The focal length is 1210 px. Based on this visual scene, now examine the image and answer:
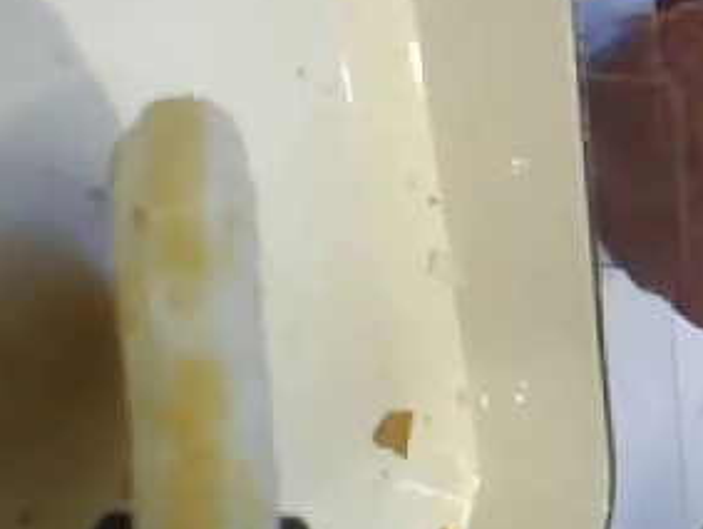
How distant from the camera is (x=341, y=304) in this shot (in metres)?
0.208

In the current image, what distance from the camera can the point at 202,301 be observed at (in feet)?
0.314

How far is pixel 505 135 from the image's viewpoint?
0.707ft

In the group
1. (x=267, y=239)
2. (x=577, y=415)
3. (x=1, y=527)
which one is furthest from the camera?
(x=577, y=415)

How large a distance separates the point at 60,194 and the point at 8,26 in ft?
0.075

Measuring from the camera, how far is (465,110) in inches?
8.49

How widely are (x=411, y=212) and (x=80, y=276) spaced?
75 millimetres

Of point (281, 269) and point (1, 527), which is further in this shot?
point (281, 269)

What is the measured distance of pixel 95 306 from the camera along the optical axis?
6.47 inches

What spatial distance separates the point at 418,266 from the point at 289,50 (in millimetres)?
54

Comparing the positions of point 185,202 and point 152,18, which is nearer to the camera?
point 185,202

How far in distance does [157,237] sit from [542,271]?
0.138 m

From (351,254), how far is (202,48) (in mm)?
50

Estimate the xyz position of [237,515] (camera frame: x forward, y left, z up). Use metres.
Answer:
(0.094, 0.009, -0.020)

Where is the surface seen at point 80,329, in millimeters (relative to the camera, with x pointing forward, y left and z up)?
(163, 37, -9)

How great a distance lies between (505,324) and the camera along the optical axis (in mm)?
233

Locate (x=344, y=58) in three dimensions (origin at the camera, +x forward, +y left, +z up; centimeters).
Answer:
(19.9, 0.1, 3.3)

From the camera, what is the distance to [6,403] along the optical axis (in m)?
0.155

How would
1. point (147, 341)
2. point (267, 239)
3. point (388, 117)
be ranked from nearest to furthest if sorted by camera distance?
point (147, 341), point (267, 239), point (388, 117)

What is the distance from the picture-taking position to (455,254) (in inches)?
9.03

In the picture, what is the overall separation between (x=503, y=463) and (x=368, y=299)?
55 mm

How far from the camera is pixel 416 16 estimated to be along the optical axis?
8.28 inches
